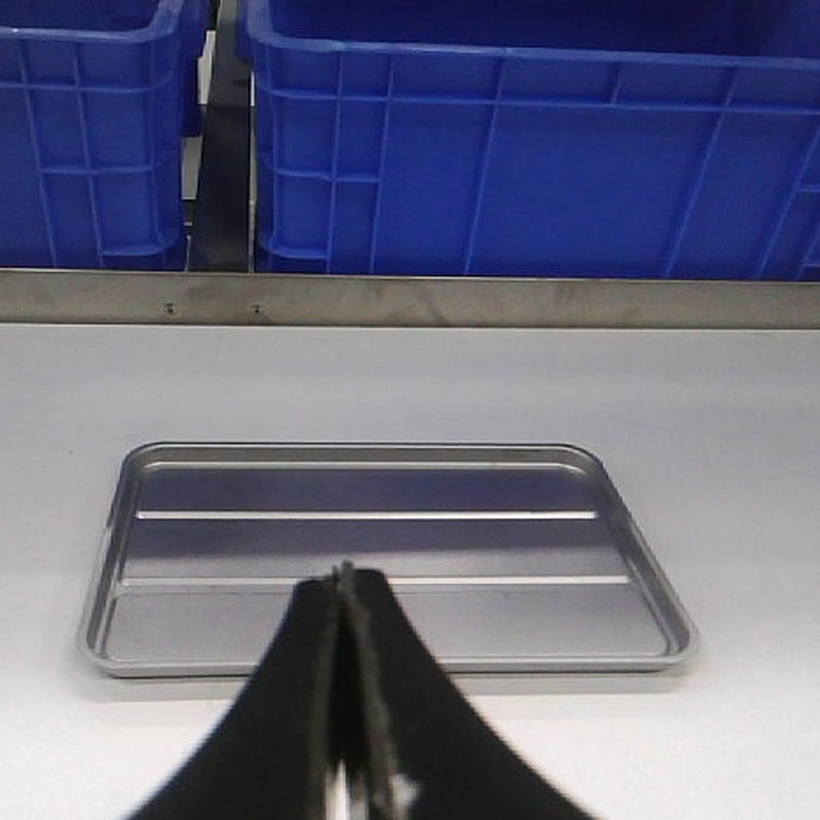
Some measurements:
Does aligning the hand with the grey tray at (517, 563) involve moving right? Write 1 for yes and 0 for no.
1
The grey tray: still ahead of the fingertips after they advance 10cm in the direction they face? Write 1 for yes and 0 for no.
1
